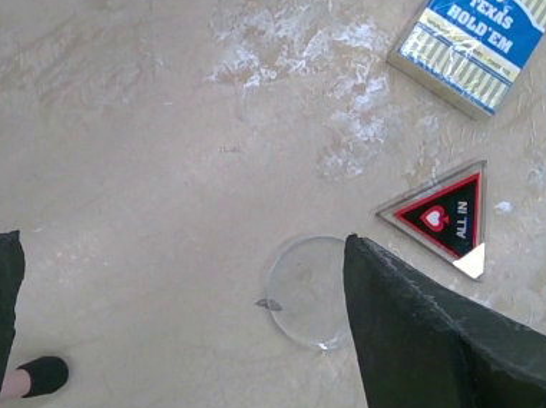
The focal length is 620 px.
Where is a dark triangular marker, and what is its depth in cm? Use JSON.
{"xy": [436, 212], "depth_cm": 35.4}
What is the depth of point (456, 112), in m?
0.366
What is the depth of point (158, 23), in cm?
36.5
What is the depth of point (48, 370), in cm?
33.1
